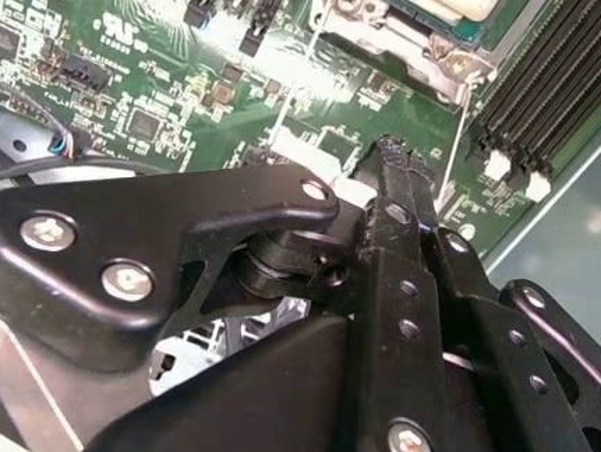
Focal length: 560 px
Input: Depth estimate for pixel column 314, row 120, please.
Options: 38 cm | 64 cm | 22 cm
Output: 22 cm
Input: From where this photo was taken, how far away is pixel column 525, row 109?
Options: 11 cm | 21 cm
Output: 21 cm
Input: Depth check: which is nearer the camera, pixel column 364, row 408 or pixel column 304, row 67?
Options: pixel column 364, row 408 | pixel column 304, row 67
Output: pixel column 364, row 408
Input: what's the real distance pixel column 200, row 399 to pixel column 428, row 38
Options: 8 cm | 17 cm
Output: 17 cm
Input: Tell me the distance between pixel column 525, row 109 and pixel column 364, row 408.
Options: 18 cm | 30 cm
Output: 18 cm
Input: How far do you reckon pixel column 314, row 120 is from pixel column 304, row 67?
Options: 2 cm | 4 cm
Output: 2 cm
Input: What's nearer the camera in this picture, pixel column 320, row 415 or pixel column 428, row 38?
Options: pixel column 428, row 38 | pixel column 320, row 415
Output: pixel column 320, row 415
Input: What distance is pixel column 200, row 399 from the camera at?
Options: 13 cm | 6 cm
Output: 6 cm
